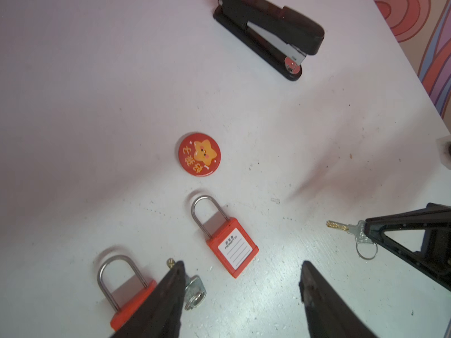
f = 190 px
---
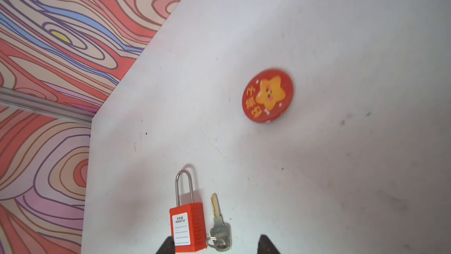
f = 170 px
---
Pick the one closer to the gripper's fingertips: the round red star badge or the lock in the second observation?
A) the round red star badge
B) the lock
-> B) the lock
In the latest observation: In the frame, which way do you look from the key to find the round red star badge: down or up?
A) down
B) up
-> B) up
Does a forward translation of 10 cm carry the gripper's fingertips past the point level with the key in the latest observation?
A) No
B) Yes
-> B) Yes
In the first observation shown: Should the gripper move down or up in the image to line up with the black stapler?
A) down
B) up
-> B) up
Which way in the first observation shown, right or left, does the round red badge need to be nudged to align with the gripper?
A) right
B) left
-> A) right
